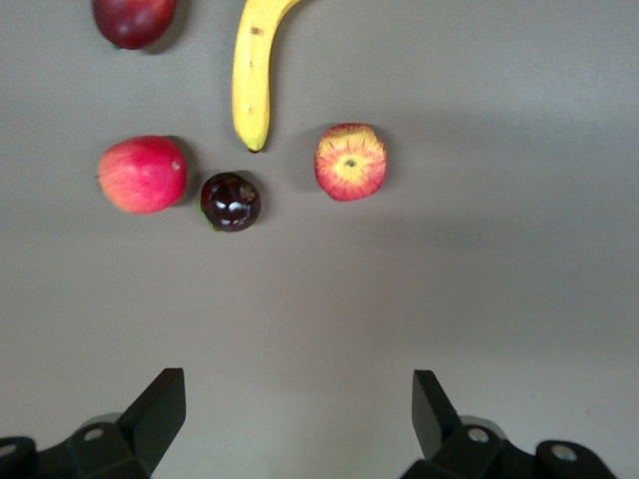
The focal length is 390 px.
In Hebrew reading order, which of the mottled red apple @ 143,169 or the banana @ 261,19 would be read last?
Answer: The mottled red apple
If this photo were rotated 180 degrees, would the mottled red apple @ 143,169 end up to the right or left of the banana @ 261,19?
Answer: Right
